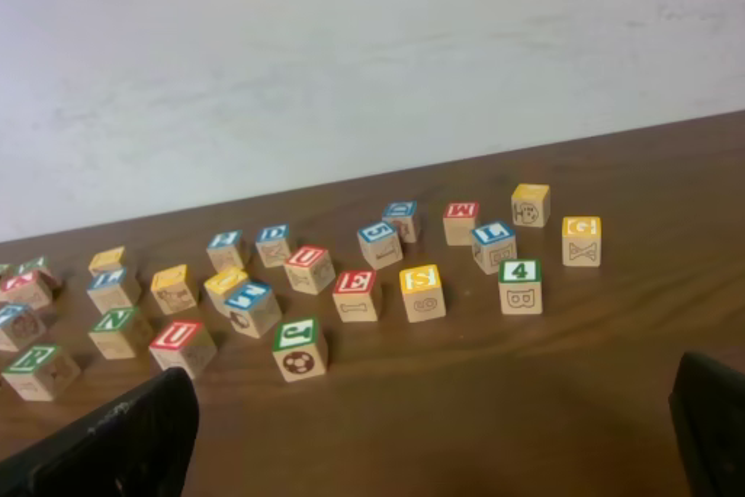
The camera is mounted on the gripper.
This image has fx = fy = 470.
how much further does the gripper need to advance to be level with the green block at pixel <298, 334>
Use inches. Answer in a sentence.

Ignoring sideways offset, the green block at pixel <298, 334> is ahead of the fingertips along the gripper's axis by 7.8 inches.

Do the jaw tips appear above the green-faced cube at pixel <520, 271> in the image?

No.

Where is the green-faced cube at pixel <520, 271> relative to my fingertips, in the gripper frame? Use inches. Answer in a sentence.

Go 2.8 inches to the right, 3.9 inches down and 9.2 inches forward.

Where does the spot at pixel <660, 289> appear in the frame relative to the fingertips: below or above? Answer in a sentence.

In the frame, the spot at pixel <660, 289> is above the fingertips.

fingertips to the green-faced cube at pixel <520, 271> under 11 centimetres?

no

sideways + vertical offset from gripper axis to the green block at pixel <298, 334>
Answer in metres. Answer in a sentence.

Move the gripper 0.089 metres to the left and 0.131 metres down.

